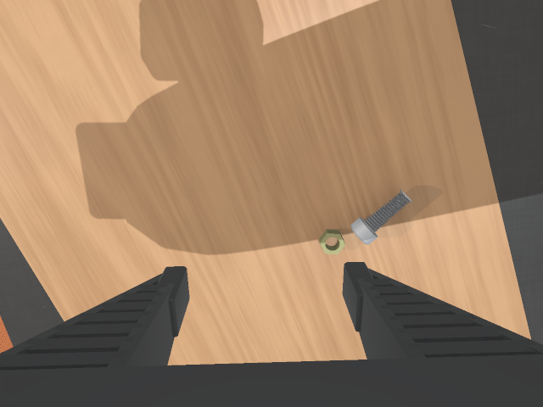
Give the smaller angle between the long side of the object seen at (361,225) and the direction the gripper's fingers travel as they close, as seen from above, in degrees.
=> 44
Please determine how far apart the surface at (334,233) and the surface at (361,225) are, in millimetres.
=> 21
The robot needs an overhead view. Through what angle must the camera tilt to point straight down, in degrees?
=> 18
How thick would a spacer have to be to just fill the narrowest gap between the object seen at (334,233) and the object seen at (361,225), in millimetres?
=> 9
